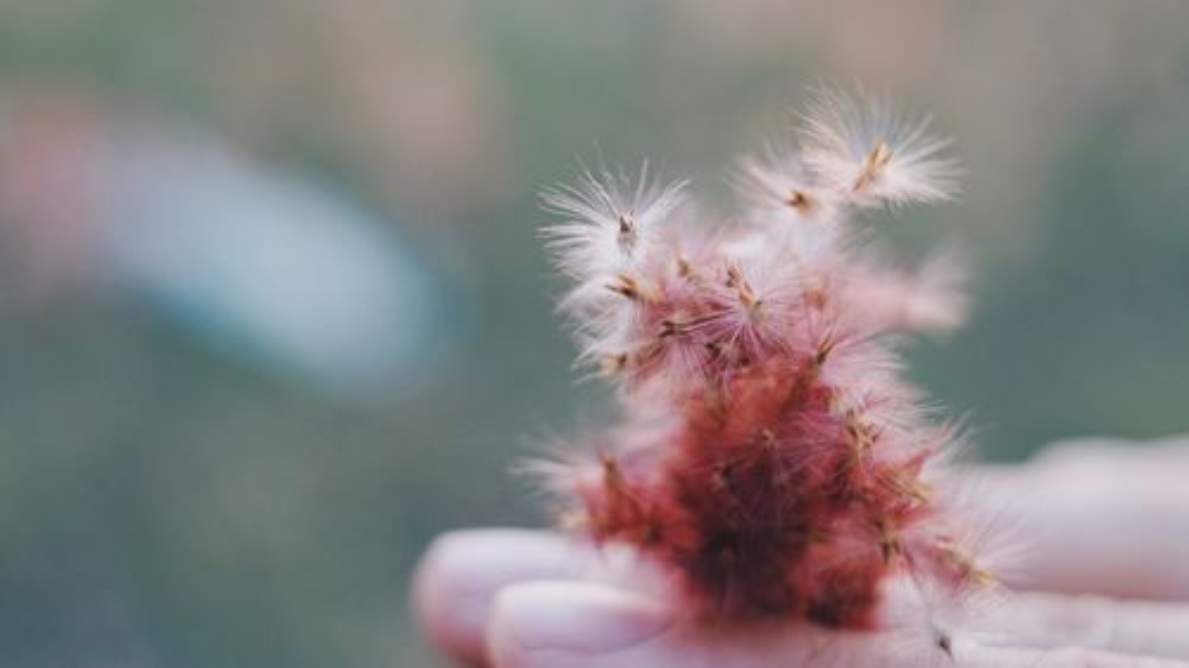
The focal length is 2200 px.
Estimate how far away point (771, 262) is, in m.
0.227
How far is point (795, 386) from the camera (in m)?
0.226
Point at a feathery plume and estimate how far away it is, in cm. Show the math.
Position in the image: (766, 376)
Endpoints: (743, 162), (804, 619)
Apparent span = √((804 − 743)² + (619 − 162)²) = 461 px
True span ≈ 4.8 cm
Distance from the camera = focal length × true span ÷ apparent span = 2200 × 4.8 ÷ 461 = 22.9 cm
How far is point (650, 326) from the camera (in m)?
0.222
